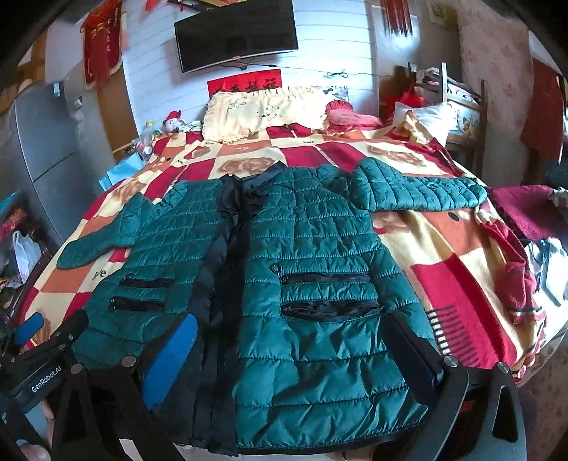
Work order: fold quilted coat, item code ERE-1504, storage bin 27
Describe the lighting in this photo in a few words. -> Bright and fairly even
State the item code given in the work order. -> ERE-1504
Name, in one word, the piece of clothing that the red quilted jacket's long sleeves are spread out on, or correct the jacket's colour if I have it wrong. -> Green
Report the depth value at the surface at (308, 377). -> 17.5 centimetres
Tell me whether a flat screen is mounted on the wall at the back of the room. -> Yes, a dark flat screen is mounted on the back wall.
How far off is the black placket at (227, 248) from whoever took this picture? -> 32.6 centimetres
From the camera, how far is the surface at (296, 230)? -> 34.2 centimetres
